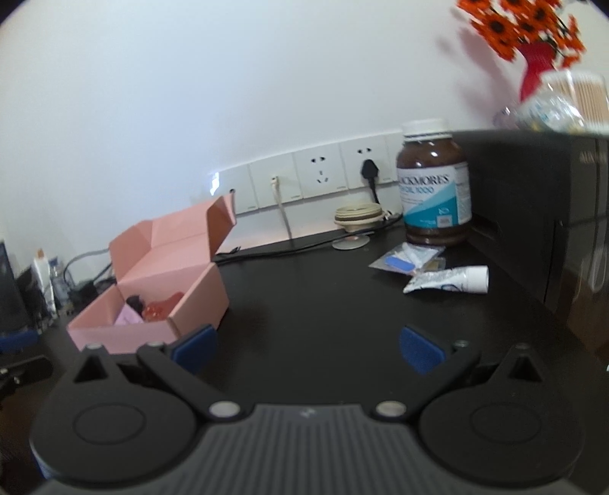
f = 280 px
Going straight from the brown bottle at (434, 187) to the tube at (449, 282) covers 127 mm.
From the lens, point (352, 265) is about 359 mm away.
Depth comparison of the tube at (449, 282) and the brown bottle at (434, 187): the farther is the brown bottle.
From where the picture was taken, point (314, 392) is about 183 mm away.
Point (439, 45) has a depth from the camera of 383 mm.
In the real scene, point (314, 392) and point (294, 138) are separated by 430 mm, point to point.
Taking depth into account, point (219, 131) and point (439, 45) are 466 mm apart.
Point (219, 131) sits 478 mm from the camera.
